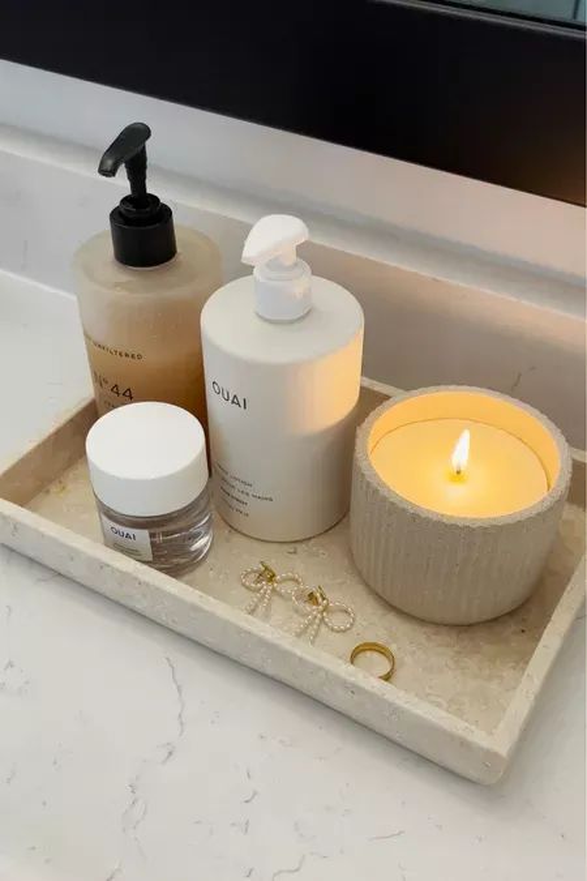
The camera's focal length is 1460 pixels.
1. Width across the amber soap bottle at x=144, y=293, please. Roughly is fine.
8 centimeters
2. Determine the physical width of the black pump nozzle at x=140, y=206. Roughly is fine.
3 centimeters
3. Estimate the small white jar at x=151, y=484's real width, not how big it looks in the image. Roughly is fine.
6 centimeters
